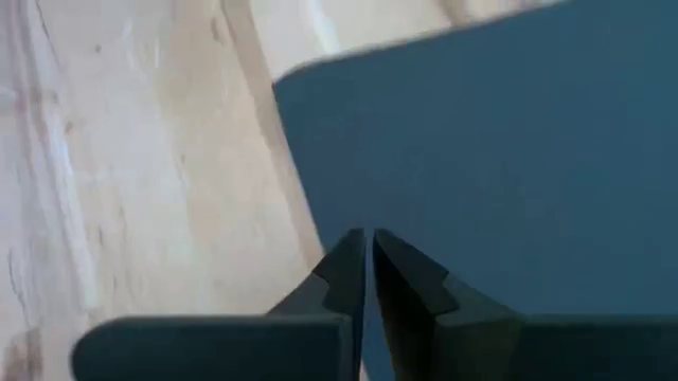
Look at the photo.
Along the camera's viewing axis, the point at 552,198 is 17 cm out.
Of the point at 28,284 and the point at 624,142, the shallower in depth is the point at 28,284.
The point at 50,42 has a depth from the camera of 17 cm.
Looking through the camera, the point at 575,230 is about 16 cm away.
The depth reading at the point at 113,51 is 17 cm.
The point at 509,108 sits 18 cm from the camera.
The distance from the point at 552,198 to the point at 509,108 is 5 cm.
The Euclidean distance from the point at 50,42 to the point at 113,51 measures 3 cm.
